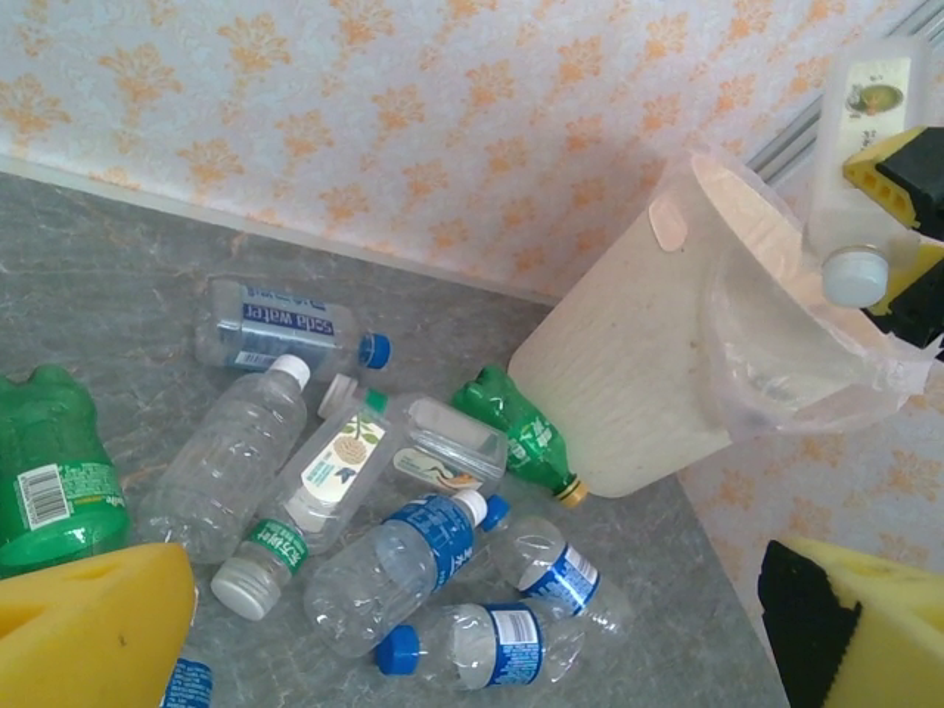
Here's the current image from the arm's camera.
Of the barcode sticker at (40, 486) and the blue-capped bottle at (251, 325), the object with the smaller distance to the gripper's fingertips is the barcode sticker.
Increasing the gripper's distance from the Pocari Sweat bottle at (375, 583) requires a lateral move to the right.
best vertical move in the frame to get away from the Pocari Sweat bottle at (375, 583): up
